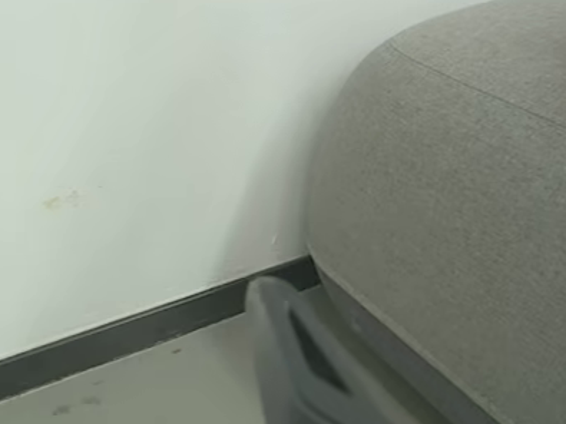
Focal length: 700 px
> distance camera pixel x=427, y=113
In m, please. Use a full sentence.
From the lens, pixel x=427, y=113 is about 0.579 m away.
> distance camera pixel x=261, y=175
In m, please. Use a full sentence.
From the lens, pixel x=261, y=175 is about 0.715 m away.
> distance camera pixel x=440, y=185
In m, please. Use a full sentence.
From the lens, pixel x=440, y=185 is about 0.567 m away.
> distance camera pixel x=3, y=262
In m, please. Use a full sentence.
From the lens, pixel x=3, y=262 is about 0.576 m away.
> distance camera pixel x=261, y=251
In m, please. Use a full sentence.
From the lens, pixel x=261, y=251 is about 0.773 m away.
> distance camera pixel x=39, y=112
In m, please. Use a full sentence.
From the lens, pixel x=39, y=112 is about 0.534 m away.
